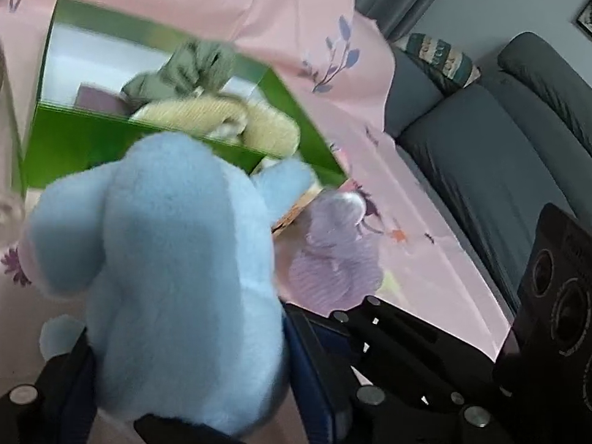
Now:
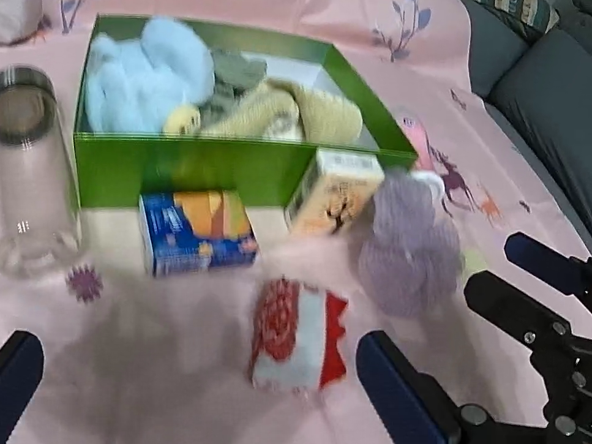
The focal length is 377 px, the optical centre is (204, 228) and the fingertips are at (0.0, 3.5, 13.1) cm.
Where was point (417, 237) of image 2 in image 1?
[345, 250]
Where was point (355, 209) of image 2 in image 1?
[291, 218]
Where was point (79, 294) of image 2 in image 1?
[17, 276]
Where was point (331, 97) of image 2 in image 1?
[273, 112]
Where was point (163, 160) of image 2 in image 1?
[110, 146]
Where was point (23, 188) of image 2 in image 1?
out of view
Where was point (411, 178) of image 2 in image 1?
[339, 196]
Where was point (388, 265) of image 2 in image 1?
[316, 273]
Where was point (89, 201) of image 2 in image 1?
[32, 178]
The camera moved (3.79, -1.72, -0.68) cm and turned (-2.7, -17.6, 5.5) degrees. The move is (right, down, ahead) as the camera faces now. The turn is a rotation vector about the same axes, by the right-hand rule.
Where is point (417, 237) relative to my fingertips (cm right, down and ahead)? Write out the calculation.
In image 1: (345, 250)
Lens distortion: too large to triangulate
Depth by eye ~ 24.4 cm
Right of the camera ~ 15.7 cm
Down from the camera ~ 0.7 cm
Offset = (right, down, depth) - fingertips = (15.7, 0.7, 24.4) - (0.0, 3.5, 13.1) = (15.7, -2.8, 11.3) cm
Would the fingertips close on that exact spot? no
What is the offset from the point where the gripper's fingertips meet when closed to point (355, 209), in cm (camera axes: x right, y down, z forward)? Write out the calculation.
In image 1: (291, 218)
Lens distortion: too large to triangulate
Depth by eye ~ 26.9 cm
Right of the camera ~ 11.5 cm
Down from the camera ~ -1.4 cm
Offset = (right, down, depth) - fingertips = (11.5, -1.4, 26.9) - (0.0, 3.5, 13.1) = (11.5, -4.9, 13.8) cm
Would the fingertips close on that exact spot? no
